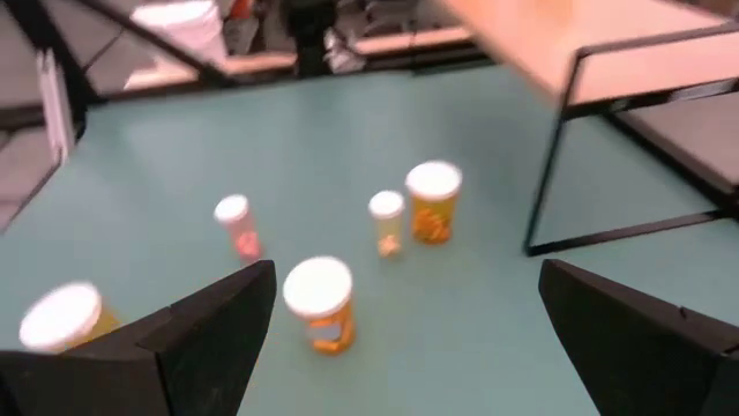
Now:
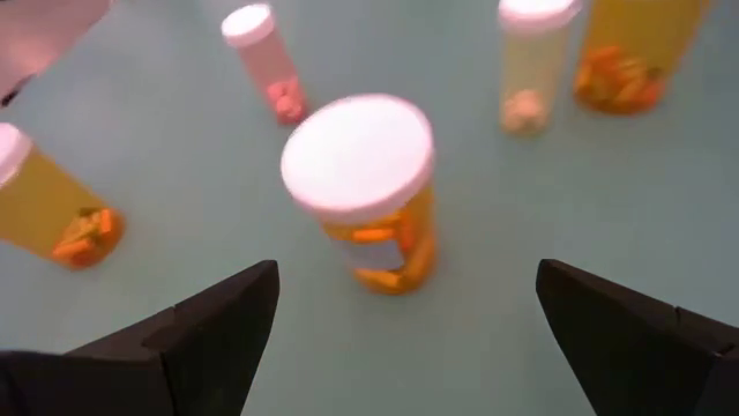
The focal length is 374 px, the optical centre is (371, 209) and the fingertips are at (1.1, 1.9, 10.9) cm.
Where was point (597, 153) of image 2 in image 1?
[426, 265]
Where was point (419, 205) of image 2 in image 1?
[348, 306]
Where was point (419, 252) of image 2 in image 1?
[346, 329]
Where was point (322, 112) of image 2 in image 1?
[299, 267]
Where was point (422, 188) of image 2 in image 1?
[349, 299]
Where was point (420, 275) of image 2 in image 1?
[347, 343]
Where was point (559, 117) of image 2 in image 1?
[407, 246]
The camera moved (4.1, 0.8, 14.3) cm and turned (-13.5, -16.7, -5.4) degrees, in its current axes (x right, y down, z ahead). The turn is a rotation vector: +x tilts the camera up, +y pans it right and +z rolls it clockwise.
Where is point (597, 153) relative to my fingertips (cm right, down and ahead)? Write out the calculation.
In image 1: (426, 265)
Lens distortion: small
With the camera's turn undone = (426, 265) rotated by (13.5, 16.7, 5.4) degrees = (543, 188)
Disparity in x = 543 − 597 = -54 px
Pixels from centre = 543 − 371 = 172 px
Depth = (focal length × move right − pixels from centre × move ahead) ÷ disparity = (374 × 4.1 − 172 × 14.3) ÷ (-54) = (1533.4 − 2459.6) ÷ (-54) = -926.2 ÷ (-54) = 17.2 cm
Right of the camera = (x − centre x) × depth ÷ focal length = (597 − 371) × 17.2 ÷ 374 = 10.4 cm
Down from the camera = (y − centre y) × depth ÷ focal length = (153 − 209) × 17.2 ÷ 374 = -2.6 cm
Offset = (right, down, depth) − fingertips = (10.4, -2.6, 17.2) − (1.1, 1.9, 10.9) = (9.3, -4.5, 6.3) cm
Between the fingers? no
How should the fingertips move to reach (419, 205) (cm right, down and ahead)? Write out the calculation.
In image 1: (348, 306)
Lens distortion: small
With the camera's turn undone = (348, 306) rotated by (13.5, 16.7, 5.4) degrees = (453, 219)
Disparity in x = 453 − 419 = 34 px
Pixels from centre = 453 − 371 = 82 px
Depth = (focal length × move right − pixels from centre × move ahead) ÷ disparity = (374 × 4.1 − 82 × 14.3) ÷ 34 = (1533.4 − 1172.6) ÷ 34 = 360.8 ÷ 34 = 10.6 cm
Right of the camera = (x − centre x) × depth ÷ focal length = (419 − 371) × 10.6 ÷ 374 = 1.4 cm
Down from the camera = (y − centre y) × depth ÷ focal length = (205 − 209) × 10.6 ÷ 374 = -0.1 cm
Offset = (right, down, depth) − fingertips = (1.4, -0.1, 10.6) − (1.1, 1.9, 10.9) = (0.3, -2.0, -0.3) cm
Between the fingers? no
